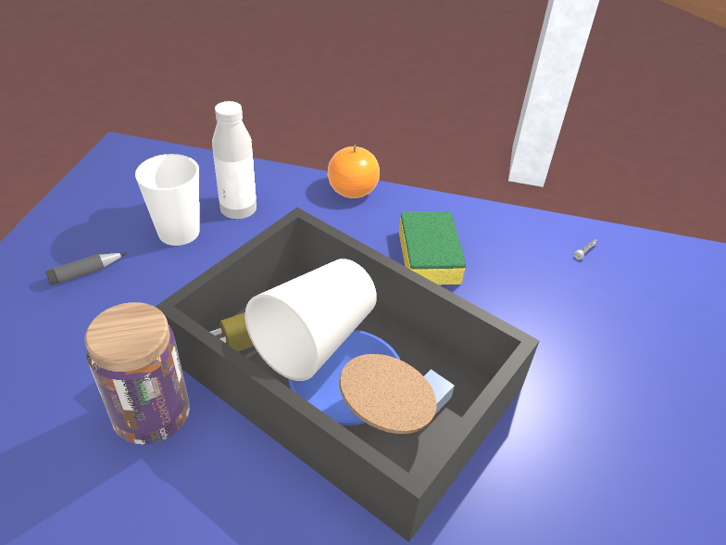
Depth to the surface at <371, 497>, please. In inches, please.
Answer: 21.0 in.
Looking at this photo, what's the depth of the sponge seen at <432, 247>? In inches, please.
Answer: 29.6 in.
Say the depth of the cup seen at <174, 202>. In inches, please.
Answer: 28.6 in.
